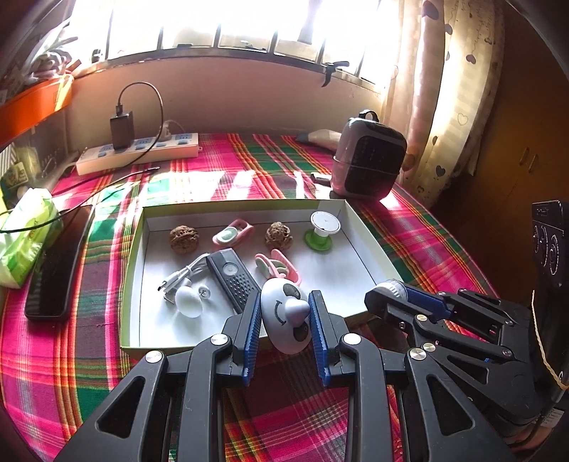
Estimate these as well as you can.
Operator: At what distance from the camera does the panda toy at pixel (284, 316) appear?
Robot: approximately 0.108 meters
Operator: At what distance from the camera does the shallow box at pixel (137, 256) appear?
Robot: approximately 0.162 meters
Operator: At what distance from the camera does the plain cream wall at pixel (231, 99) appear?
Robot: approximately 0.441 meters
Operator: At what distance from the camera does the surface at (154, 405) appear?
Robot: approximately 0.044 meters
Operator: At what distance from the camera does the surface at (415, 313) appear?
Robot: approximately 0.113 meters
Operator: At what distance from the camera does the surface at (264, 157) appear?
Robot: approximately 0.403 meters
